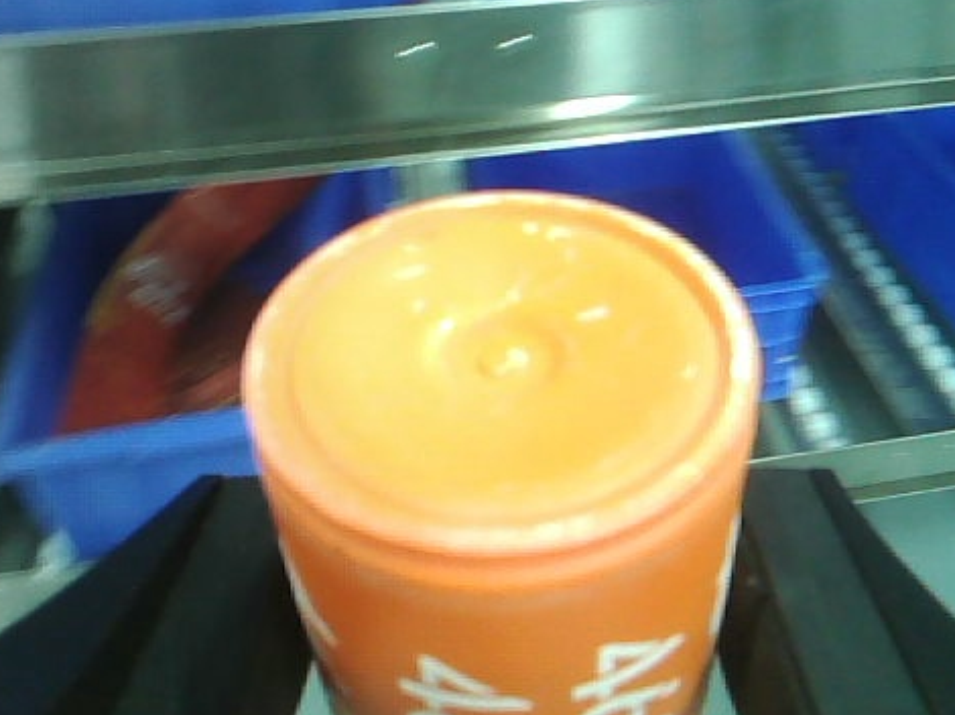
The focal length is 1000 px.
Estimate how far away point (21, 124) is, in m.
0.58
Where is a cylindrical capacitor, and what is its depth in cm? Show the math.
Pixel: (502, 378)
Edge pixels: (265, 487), (744, 487)
Span in the image = 744 - 265 = 479 px
Real span ≈ 4.2 cm
Distance from the camera = focal length · real span / span in the image = 1000 · 4.2 / 479 = 8.8 cm
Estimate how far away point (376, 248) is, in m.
0.11
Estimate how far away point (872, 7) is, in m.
0.62
